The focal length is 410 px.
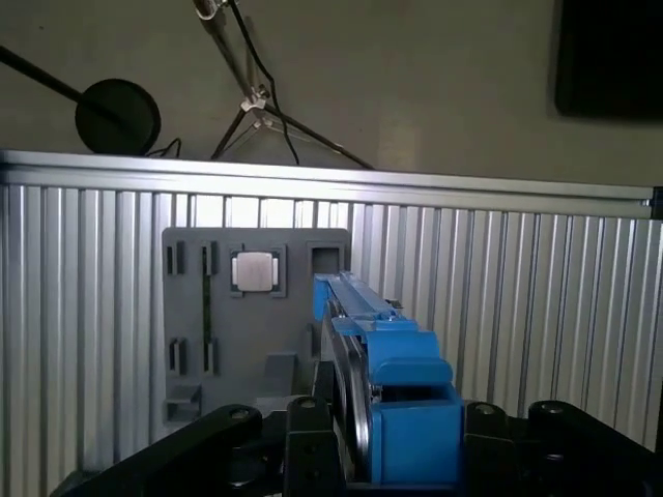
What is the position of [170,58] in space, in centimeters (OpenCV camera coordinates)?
(-50.4, -59.5, 124.4)

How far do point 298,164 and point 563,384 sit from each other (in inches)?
37.29

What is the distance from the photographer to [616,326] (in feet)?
1.62

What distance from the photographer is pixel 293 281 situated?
1.502 ft

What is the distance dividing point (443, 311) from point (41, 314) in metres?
0.46

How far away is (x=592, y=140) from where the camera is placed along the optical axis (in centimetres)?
133.2

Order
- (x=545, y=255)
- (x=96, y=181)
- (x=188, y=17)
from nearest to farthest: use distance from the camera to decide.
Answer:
1. (x=96, y=181)
2. (x=545, y=255)
3. (x=188, y=17)

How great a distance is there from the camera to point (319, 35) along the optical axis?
48.98 inches

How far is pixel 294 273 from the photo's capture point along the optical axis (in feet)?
1.50

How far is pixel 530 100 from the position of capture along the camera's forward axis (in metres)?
1.31

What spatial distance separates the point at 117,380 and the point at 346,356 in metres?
0.44

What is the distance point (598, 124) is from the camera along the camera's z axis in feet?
4.37

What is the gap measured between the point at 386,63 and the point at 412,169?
34.0 centimetres

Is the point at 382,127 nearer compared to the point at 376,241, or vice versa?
the point at 376,241

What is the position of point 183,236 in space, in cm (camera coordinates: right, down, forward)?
(-16.5, -1.6, 44.6)

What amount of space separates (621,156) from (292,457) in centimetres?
162.8

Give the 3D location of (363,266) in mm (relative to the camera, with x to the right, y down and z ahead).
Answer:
(34, 18, 469)

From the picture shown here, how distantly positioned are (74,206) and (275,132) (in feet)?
2.72

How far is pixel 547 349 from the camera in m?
0.49

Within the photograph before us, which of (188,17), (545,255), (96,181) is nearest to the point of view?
(96,181)

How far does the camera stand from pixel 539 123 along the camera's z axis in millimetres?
1319

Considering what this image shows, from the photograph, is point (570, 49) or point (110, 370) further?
point (570, 49)
